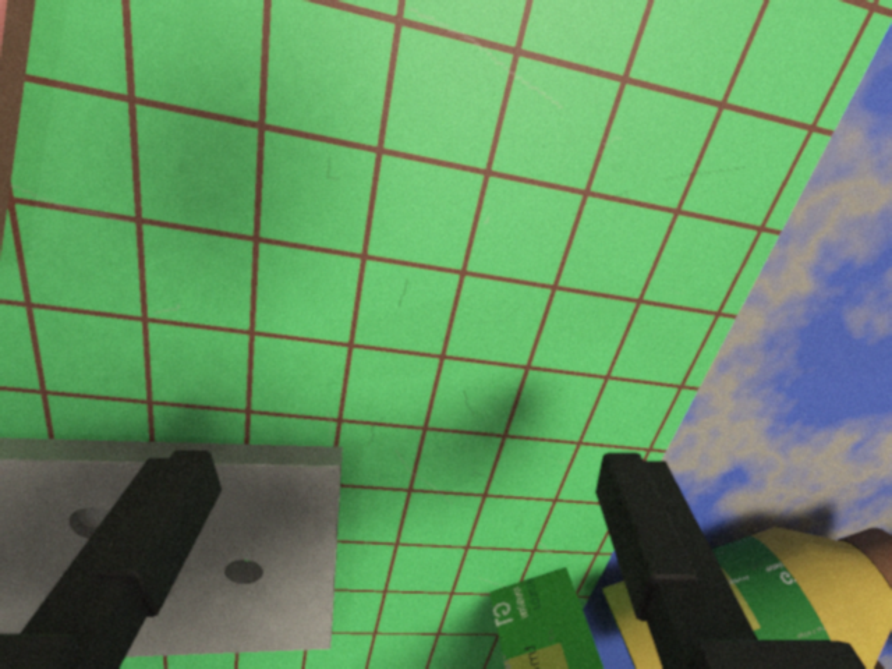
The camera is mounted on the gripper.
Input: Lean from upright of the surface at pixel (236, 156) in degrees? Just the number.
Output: 90
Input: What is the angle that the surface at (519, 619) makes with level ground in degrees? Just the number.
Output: 90
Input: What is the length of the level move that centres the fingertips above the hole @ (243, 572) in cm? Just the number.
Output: 9.1
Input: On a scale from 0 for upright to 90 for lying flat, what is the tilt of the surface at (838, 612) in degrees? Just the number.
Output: 40
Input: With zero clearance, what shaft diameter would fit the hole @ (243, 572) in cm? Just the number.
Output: 1.3
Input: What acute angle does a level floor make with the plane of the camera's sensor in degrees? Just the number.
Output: 29
